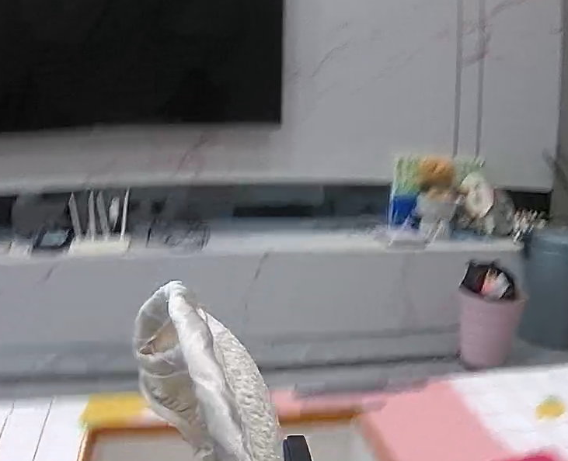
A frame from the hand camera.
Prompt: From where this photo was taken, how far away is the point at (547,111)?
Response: 86.0 in

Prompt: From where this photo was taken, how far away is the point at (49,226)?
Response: 75.1 in

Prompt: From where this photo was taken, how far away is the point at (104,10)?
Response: 67.6 in

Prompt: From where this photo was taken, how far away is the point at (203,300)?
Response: 71.3 in

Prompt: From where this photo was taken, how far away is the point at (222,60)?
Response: 71.8 in

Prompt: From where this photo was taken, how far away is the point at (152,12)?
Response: 68.8 in

